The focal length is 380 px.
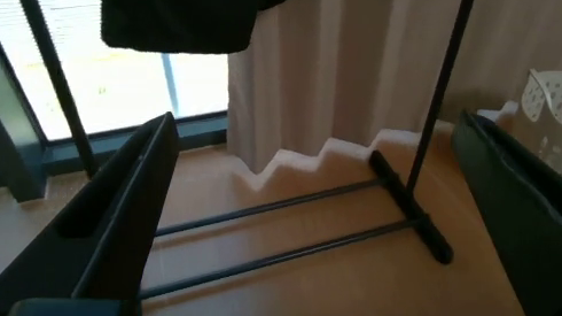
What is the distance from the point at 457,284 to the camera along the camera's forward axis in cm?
90.1

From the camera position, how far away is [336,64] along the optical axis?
1.061m

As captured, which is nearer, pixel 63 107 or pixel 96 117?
pixel 63 107

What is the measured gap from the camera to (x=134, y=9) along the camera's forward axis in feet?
1.256

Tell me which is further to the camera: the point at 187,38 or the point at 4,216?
the point at 4,216

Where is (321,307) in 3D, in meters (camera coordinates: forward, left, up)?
(0.860, -0.094, -0.337)

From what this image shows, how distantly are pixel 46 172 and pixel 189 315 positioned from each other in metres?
0.650

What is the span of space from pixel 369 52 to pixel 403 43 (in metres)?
0.147

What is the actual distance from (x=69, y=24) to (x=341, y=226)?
3.019 ft

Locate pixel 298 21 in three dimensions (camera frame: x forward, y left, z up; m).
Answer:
(0.897, -0.044, 0.334)

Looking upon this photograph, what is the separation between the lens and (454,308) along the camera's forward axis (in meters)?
0.853

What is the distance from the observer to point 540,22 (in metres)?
1.131

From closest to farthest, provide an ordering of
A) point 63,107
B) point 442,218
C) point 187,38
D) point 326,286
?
point 187,38 → point 63,107 → point 326,286 → point 442,218

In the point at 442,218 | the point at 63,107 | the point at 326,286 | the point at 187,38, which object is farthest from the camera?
the point at 442,218

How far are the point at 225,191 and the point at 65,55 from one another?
0.591 meters

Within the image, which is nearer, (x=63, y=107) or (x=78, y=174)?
(x=63, y=107)

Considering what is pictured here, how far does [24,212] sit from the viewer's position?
42.21 inches

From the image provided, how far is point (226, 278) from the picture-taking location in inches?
36.06

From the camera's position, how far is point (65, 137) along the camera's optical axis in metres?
1.187

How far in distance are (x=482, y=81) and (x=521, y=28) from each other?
191mm

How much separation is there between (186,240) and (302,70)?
21.38 inches

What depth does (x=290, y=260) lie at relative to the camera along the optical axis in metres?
0.954

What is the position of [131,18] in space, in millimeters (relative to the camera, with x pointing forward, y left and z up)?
(386, 156, 145)
